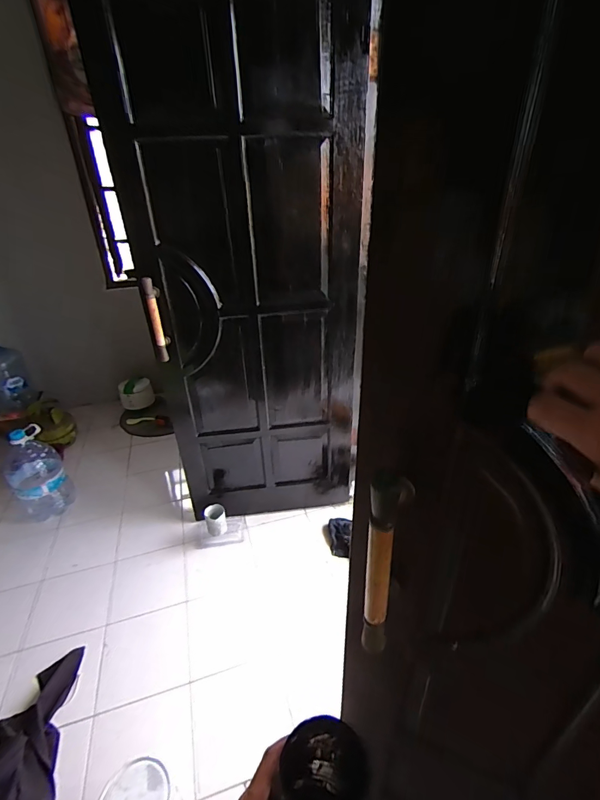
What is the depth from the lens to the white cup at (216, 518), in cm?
175.2
